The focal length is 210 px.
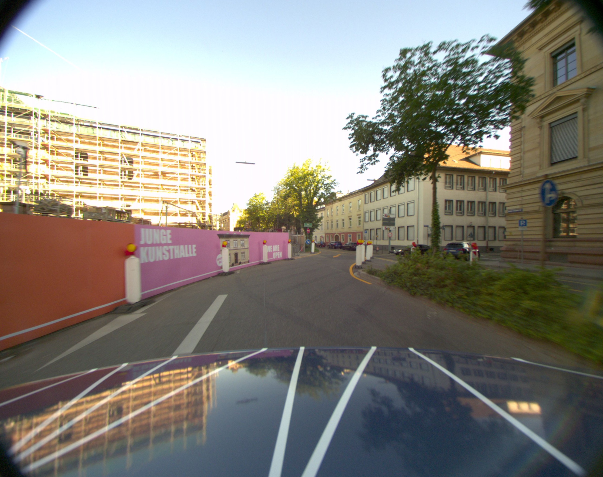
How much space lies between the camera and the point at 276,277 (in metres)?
9.28

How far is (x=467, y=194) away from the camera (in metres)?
29.0

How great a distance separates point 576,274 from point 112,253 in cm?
1956

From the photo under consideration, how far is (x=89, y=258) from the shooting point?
4.24m

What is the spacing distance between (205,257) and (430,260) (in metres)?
8.35

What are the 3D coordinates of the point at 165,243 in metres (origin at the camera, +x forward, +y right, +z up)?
(6.47, -4.18, -0.08)

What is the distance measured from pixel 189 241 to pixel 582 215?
20.3 meters

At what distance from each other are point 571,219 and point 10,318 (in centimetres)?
2287

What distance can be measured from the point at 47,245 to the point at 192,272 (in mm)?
4253

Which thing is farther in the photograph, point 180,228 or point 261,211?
point 261,211

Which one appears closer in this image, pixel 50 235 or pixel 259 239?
pixel 50 235

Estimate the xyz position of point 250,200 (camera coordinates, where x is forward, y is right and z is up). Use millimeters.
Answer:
(47589, -11801, 9039)

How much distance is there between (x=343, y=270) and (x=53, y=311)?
986 centimetres

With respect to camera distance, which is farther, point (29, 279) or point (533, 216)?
point (533, 216)

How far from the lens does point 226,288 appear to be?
24.4 ft

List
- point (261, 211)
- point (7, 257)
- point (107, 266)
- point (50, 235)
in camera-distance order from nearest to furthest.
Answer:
1. point (7, 257)
2. point (50, 235)
3. point (107, 266)
4. point (261, 211)

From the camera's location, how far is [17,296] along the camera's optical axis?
3.20 metres

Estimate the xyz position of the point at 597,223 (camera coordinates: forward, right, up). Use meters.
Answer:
(11.38, 15.84, 0.94)

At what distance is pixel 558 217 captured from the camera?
44.2ft

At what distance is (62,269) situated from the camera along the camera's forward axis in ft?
12.4

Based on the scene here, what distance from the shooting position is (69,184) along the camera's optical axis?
30.2 meters

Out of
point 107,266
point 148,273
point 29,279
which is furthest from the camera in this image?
point 148,273

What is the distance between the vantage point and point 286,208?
39.4 metres
